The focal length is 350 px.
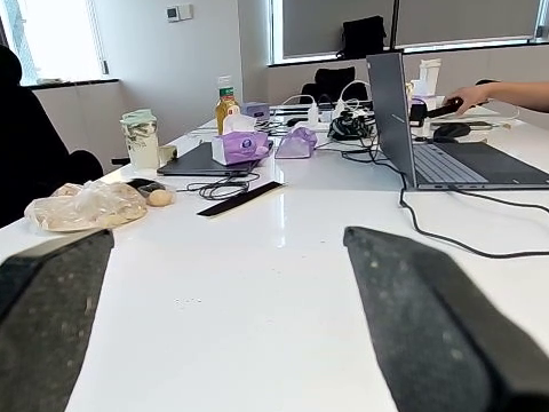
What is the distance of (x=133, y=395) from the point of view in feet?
0.87

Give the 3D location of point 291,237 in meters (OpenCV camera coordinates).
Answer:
(0.024, 0.047, 0.513)

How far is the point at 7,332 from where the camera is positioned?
0.180ft

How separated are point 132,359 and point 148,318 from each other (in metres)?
0.06

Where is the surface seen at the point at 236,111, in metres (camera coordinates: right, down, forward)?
(-0.104, -0.252, 0.927)

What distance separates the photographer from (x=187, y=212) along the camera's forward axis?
24.24 inches

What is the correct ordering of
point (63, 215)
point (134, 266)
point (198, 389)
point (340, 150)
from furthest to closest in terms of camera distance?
point (340, 150) > point (63, 215) > point (134, 266) > point (198, 389)

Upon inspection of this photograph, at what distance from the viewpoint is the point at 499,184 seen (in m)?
0.65

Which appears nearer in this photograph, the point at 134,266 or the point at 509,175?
the point at 134,266

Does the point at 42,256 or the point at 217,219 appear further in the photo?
the point at 217,219

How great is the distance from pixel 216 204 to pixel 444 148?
593 millimetres

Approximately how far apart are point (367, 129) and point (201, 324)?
0.86 meters

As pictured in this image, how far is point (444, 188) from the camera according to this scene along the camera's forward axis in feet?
2.15

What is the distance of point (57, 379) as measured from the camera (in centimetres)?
6.7

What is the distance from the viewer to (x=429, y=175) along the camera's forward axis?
2.317 ft

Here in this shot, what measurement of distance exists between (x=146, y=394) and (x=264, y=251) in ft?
0.80

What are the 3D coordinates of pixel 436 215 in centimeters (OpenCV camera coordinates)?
(24.7, 1.6, 56.3)

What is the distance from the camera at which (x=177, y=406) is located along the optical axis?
0.844 ft

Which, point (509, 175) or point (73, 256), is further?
point (509, 175)

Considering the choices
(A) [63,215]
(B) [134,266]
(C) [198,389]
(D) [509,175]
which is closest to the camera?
(C) [198,389]

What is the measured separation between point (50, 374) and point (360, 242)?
0.254 feet

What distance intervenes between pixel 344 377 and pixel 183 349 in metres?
0.14

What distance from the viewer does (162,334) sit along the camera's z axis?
0.33 m
